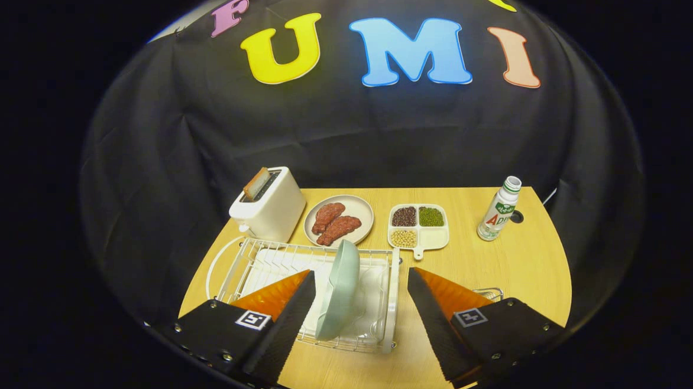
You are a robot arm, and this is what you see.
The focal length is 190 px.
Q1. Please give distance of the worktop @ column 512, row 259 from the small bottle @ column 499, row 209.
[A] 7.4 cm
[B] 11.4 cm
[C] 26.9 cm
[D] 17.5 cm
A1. [D]

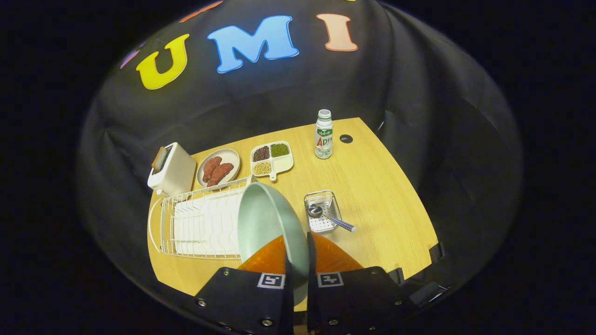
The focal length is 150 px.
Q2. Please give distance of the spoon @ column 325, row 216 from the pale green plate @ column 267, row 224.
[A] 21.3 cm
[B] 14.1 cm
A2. [A]

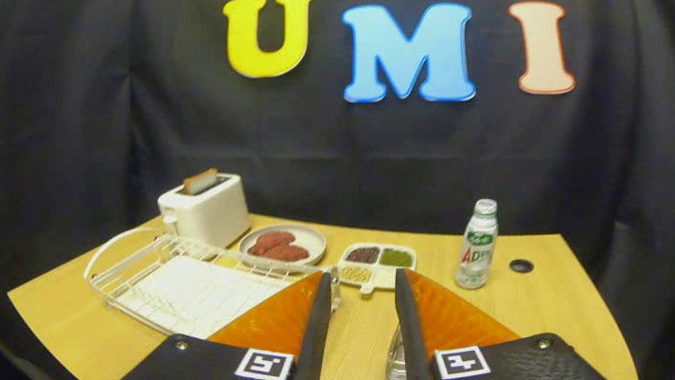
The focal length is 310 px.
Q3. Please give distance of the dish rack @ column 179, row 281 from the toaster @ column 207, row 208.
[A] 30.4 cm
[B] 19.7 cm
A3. [B]

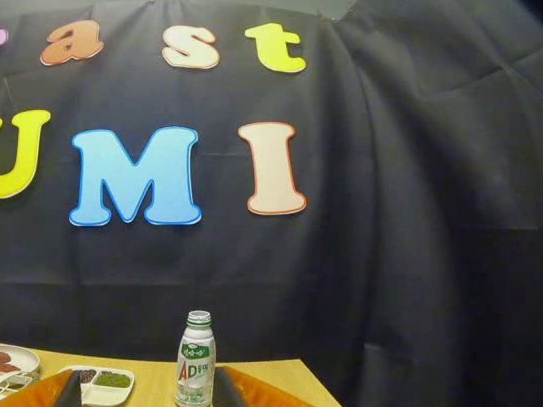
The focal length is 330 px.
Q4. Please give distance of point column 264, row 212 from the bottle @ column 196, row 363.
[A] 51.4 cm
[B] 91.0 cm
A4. [A]

